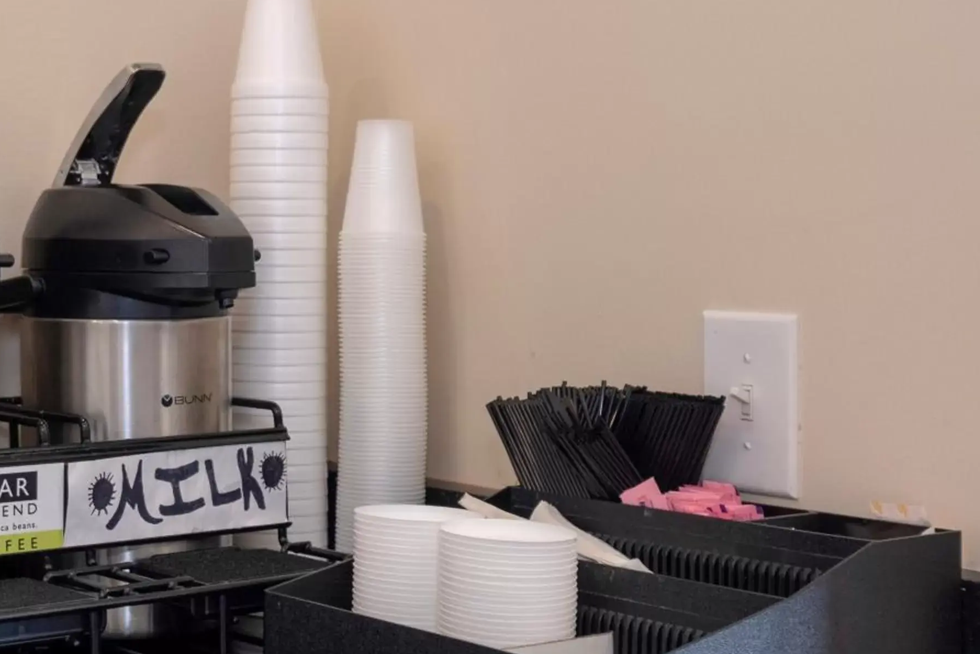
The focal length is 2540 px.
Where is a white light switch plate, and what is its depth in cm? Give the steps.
Location: (767, 403)
Endpoints: (746, 311), (762, 492)
Apparent size = √((762 - 746)² + (492 - 311)²) = 182 px
Actual size ≈ 12.0 cm
Depth = focal length × actual size / apparent size = 2540 × 12.0 / 182 = 167.5 cm
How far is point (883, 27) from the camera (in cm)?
158.4
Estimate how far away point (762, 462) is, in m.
1.67
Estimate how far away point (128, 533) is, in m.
1.67
